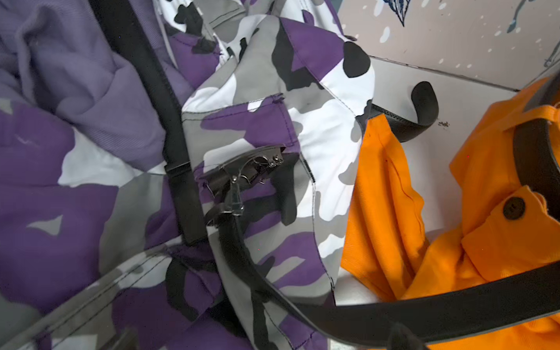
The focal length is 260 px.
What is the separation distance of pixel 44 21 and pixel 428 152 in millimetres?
479

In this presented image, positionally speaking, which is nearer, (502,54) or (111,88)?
(111,88)

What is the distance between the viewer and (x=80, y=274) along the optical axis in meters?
0.137

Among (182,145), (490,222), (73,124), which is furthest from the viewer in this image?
(490,222)

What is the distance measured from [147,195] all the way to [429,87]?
0.451 meters

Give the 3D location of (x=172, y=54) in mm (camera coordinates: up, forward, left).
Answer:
(112, 260, 107)

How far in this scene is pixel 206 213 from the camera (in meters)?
0.203

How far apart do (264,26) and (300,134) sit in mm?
113

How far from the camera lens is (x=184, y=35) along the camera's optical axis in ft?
0.819

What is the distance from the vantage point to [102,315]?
0.130m

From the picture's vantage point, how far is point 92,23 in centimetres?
22.8

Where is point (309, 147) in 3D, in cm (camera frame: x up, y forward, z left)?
(2.3, 24.9, -2.7)

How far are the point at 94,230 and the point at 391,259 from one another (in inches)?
10.59

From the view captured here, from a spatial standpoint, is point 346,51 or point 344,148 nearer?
point 344,148

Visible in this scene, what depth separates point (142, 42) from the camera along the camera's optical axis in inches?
9.81

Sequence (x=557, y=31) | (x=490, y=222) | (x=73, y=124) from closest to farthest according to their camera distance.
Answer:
(x=73, y=124) → (x=490, y=222) → (x=557, y=31)

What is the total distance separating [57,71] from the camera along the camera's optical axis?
196 millimetres

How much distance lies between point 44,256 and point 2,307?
25mm

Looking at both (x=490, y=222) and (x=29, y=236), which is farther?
(x=490, y=222)

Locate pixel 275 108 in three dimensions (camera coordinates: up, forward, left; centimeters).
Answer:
(6.1, 26.3, 0.5)

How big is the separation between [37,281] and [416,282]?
304 millimetres

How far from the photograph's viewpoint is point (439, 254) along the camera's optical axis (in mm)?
298

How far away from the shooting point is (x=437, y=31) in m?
0.563
